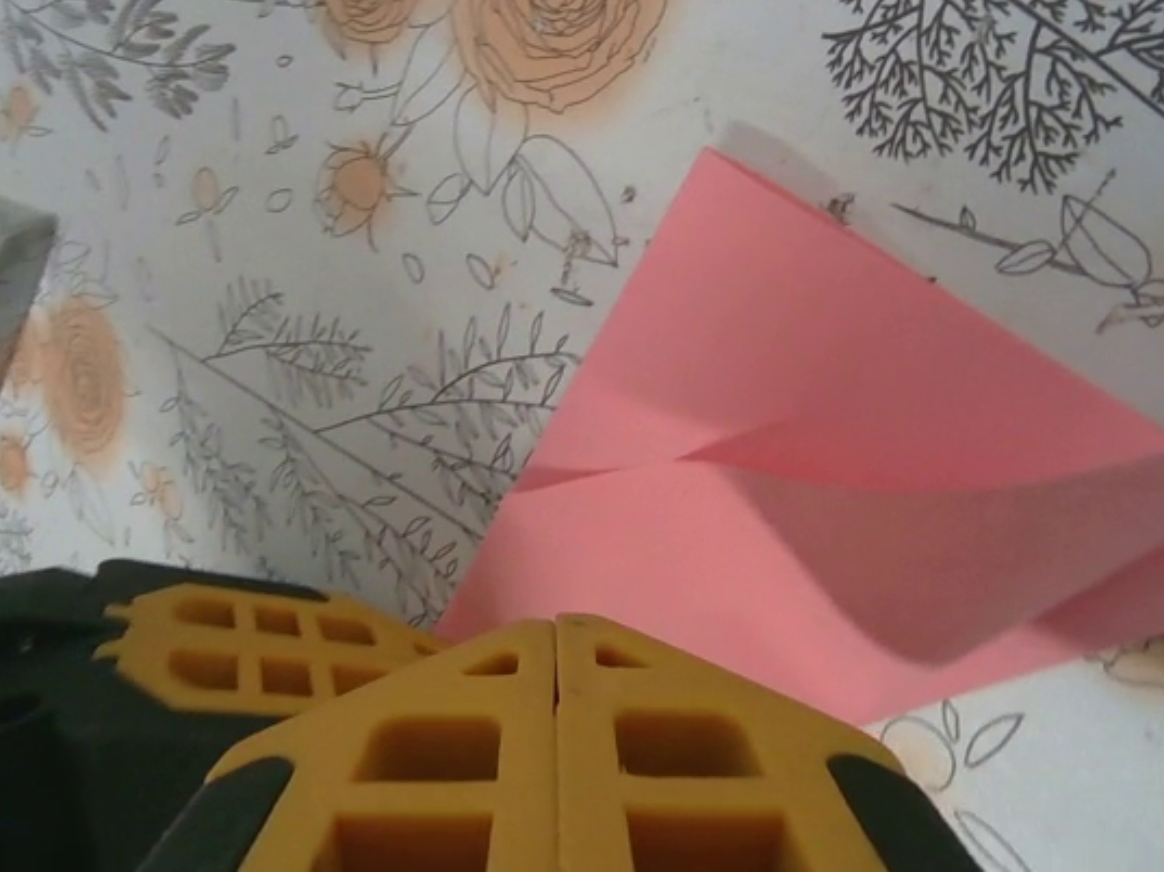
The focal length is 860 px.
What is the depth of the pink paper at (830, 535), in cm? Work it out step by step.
Physical size ≈ 7.4 cm
Opposite edges: (571, 388), (1051, 661)
Size in the image = √((1051 - 571)² + (661 - 388)²) = 552 px
Distance = focal length · physical size / size in the image = 860 · 7.4 / 552 = 11.5 cm
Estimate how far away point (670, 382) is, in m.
0.126
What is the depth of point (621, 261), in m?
0.130
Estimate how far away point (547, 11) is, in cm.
13.4
